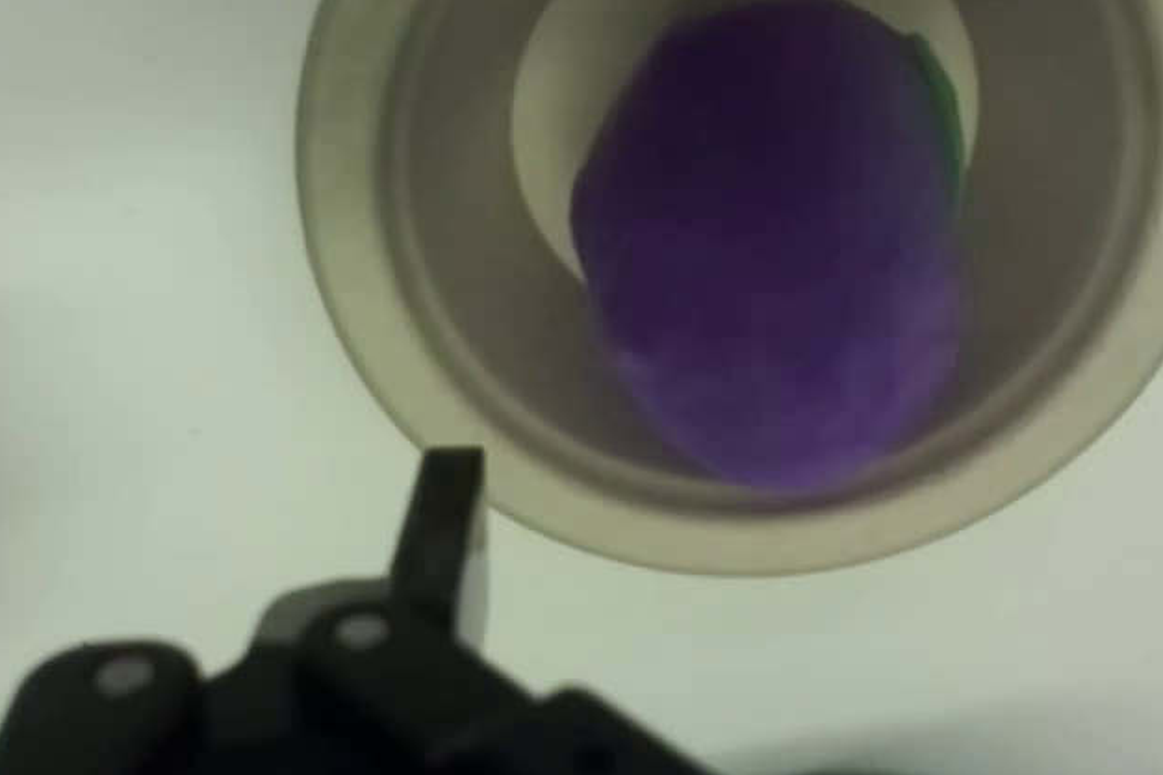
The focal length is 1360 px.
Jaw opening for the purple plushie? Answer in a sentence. A gripper closing on the purple plushie needs an opening of about 5.9 cm.
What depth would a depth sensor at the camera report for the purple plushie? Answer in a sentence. The image puts the purple plushie at a depth of 20.5 cm.
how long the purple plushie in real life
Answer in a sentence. The true length of the purple plushie, not its pixel size, is 8.3 cm.
